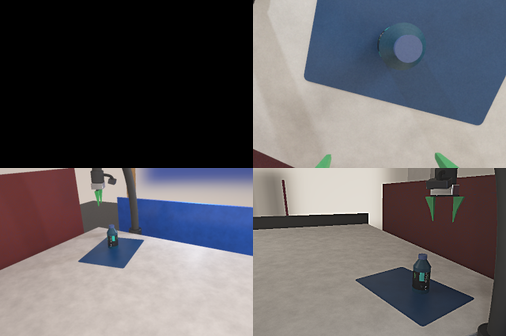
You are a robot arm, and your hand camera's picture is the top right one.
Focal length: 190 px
Question: Per the end effector's camera, does it need to go up or down to point at the bottle at 402,47? Tell me briefly.
Answer: Up, as the camera sees it.

Question: is the bottle at 402,47 more right than the gripper fingers
Answer: yes

Question: What's the z-distance of the bottle at 402,47 from the camera? Tell me briefly.
Answer: The depth is 20.6 centimeters.

